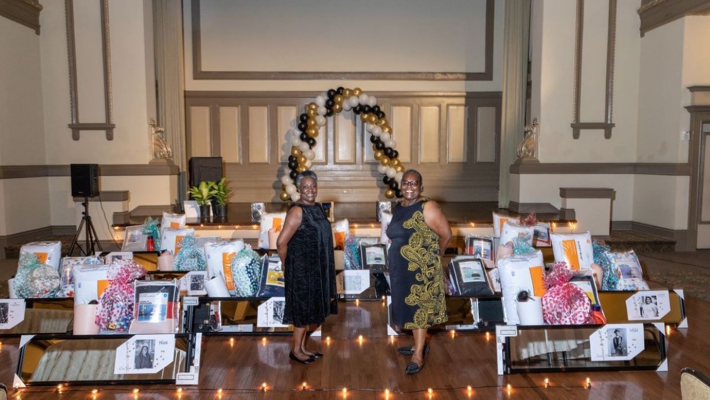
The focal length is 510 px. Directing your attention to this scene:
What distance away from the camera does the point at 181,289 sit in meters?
3.82

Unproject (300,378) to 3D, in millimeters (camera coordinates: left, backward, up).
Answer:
(314, -2924, -1024)

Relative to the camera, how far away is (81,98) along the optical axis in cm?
741

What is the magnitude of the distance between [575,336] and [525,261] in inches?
20.7

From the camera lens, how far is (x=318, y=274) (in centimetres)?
306

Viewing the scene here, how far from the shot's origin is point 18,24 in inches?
269

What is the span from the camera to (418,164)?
10.0 metres

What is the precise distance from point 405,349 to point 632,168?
5.90 metres

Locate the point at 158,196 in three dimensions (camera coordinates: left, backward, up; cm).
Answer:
(290, -754, 5)

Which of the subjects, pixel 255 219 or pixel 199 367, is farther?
pixel 255 219

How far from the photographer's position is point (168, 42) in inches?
334

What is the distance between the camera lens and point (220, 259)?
3.71 meters

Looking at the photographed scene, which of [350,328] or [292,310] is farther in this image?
[350,328]

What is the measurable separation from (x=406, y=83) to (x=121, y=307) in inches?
309

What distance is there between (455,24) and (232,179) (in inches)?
207

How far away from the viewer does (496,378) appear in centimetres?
292

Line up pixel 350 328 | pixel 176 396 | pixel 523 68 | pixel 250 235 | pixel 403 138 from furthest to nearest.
pixel 403 138
pixel 523 68
pixel 250 235
pixel 350 328
pixel 176 396

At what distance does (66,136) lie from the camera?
24.5 ft

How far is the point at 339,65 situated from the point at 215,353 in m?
7.54

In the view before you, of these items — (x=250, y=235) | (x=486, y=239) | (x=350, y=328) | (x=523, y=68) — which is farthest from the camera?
(x=523, y=68)

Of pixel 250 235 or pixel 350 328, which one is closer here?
pixel 350 328

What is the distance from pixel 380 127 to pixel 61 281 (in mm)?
6020

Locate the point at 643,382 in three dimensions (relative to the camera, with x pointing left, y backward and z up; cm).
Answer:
(-161, -285, -102)
